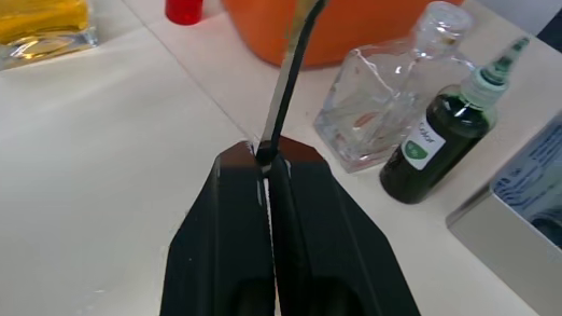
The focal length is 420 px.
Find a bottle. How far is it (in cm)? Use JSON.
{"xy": [460, 117], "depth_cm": 26.1}
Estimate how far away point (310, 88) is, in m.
0.39
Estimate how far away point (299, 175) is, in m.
0.07
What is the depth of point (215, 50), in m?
0.41
